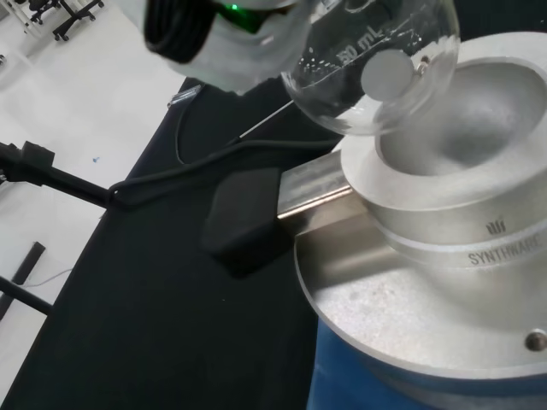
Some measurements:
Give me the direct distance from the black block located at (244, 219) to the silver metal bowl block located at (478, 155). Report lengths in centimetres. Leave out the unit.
8.0

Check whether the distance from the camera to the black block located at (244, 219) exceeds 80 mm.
Yes.

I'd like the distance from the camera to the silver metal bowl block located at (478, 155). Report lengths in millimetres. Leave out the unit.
165

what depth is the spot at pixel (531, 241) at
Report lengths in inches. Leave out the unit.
5.6

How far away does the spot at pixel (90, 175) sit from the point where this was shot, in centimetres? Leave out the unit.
286.1

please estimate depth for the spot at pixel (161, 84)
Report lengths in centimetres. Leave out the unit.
326.1

